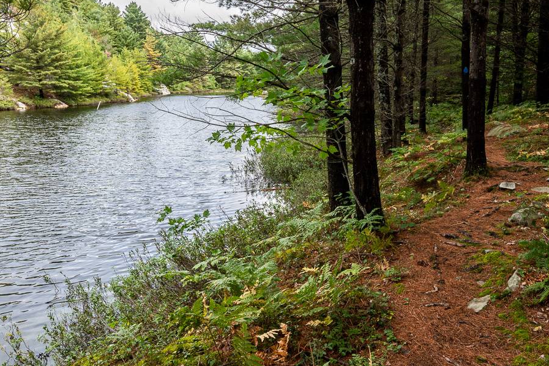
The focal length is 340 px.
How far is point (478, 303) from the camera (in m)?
3.004
